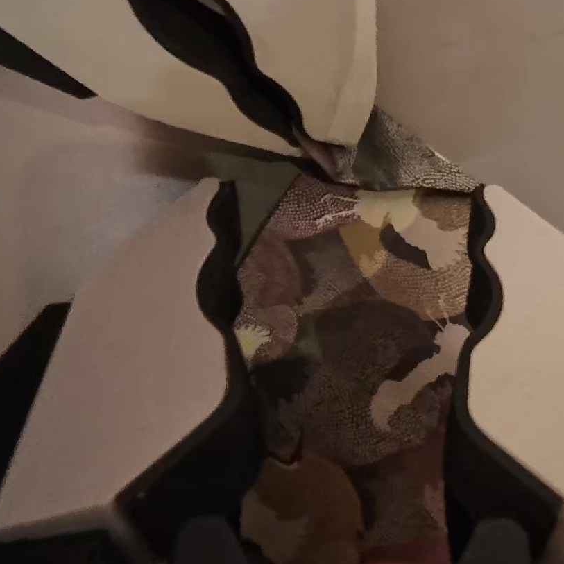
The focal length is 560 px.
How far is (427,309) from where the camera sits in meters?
0.139

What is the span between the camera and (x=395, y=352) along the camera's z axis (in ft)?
0.456

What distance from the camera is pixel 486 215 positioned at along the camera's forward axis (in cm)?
10.8

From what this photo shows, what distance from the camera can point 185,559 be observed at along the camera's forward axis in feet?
0.201

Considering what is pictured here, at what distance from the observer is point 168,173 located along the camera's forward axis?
5.98 inches

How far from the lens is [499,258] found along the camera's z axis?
3.74 inches

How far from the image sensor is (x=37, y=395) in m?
0.080
